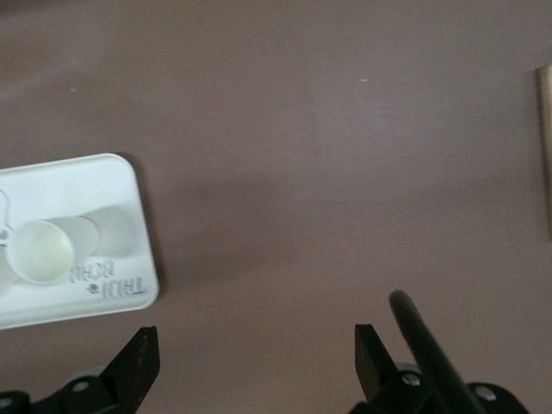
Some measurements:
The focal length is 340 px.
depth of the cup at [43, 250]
42cm
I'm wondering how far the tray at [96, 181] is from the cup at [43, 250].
11cm
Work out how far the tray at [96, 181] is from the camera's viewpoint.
45cm
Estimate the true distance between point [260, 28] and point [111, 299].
43cm
